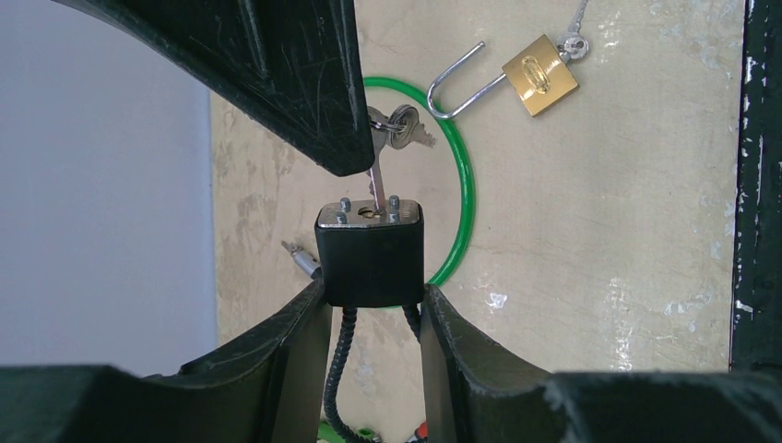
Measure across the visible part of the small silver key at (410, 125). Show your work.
Real size ≈ 1.2 cm
Edge pixels: (409, 105), (411, 141)
Size in the image = √((411 - 409)² + (141 - 105)²) = 36 px
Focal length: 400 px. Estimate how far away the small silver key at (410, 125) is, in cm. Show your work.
Depth = focal length × real size / size in the image = 400 × 1.2 / 36 = 13.3 cm
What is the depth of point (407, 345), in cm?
46.1
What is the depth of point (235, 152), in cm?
64.4
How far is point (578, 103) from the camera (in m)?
0.34
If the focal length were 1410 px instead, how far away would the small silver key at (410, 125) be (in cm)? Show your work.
Depth = focal length × real size / size in the image = 1410 × 1.2 / 36 = 47.0 cm
